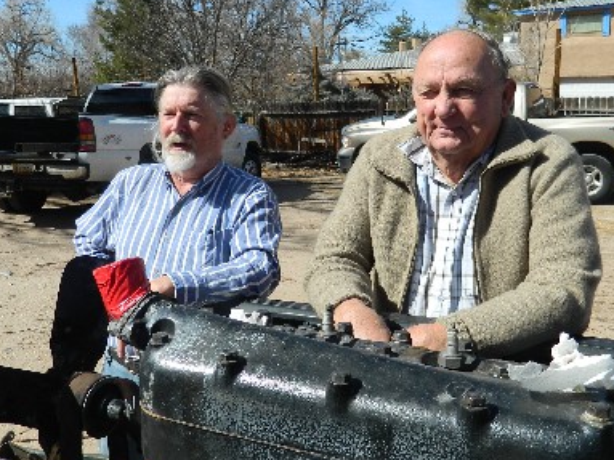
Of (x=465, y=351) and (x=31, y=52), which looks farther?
(x=31, y=52)

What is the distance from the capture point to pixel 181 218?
273cm

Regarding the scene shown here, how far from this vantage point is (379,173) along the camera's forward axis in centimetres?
234

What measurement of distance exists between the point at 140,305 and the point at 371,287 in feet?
3.71

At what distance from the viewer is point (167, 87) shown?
9.44 ft

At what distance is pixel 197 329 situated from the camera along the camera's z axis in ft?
3.72

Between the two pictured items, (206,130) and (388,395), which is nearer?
(388,395)

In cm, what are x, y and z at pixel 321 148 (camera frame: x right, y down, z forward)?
(39, -218, 2117)

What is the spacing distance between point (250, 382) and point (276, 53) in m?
21.6

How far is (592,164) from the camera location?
13.2 metres

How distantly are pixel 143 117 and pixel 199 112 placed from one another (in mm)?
9641

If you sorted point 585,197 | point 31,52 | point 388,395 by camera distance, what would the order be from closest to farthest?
point 388,395 < point 585,197 < point 31,52

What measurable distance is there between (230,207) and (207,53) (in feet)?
54.3

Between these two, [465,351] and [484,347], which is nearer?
[465,351]

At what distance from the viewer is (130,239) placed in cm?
273

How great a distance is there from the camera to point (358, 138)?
1556 centimetres

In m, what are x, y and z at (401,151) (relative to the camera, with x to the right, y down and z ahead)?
(0.28, -0.23, 2.35)

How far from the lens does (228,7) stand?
18572 mm

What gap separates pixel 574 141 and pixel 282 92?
57.3ft

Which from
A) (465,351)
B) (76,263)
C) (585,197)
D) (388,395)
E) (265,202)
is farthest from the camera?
(265,202)

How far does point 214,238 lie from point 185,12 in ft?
55.4

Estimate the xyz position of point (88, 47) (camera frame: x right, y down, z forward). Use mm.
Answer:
(-13818, -11592, 50599)

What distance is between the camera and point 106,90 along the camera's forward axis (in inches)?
527
